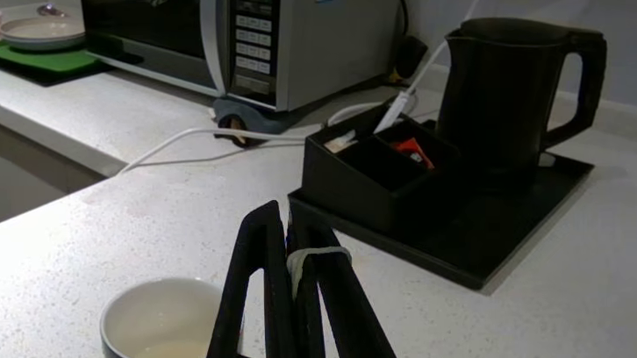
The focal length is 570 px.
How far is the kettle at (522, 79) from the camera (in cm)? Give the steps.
Physical size ≈ 19.3 cm
Edge pixels: (510, 186), (529, 20)
Apparent size = sqrt((529 - 510)^2 + (186 - 20)^2) = 167 px
Distance from the camera = focal length * physical size / apparent size = 570 * 19.3 / 167 = 65.9 cm
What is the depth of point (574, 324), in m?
0.509
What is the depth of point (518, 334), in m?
0.499
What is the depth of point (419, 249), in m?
0.599
